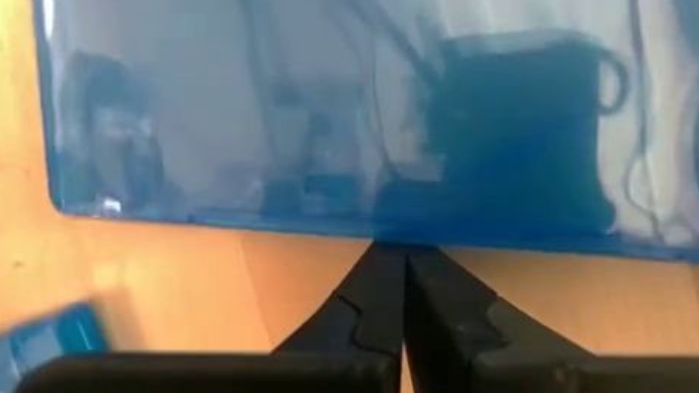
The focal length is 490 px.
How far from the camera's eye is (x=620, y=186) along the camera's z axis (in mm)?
93

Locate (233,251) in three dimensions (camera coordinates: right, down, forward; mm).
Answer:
(-26, 12, 108)

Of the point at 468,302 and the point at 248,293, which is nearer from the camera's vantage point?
the point at 468,302

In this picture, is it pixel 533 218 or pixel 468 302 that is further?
pixel 533 218

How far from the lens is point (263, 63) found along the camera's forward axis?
0.314ft

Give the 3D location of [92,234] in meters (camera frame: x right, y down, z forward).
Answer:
(-0.060, 0.009, 0.112)

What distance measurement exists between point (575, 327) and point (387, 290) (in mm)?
48

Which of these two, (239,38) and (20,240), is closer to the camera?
(239,38)

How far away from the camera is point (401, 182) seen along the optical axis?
3.91 inches

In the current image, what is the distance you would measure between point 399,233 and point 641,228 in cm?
4.7

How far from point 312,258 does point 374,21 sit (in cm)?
5.1

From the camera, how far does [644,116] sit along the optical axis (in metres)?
0.090

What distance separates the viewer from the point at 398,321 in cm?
6.9

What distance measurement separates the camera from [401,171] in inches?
3.89

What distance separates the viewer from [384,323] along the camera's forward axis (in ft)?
0.223

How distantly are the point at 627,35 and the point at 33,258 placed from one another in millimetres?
139

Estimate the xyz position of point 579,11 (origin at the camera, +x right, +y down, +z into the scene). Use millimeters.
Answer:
(43, -34, 88)

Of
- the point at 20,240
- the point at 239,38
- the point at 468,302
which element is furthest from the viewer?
the point at 20,240

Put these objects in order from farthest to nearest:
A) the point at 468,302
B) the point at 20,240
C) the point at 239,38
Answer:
the point at 20,240 → the point at 239,38 → the point at 468,302

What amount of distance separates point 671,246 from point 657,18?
4.3 centimetres

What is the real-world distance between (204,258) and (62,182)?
3.7 centimetres

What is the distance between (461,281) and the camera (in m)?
0.082

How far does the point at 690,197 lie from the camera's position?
91 millimetres
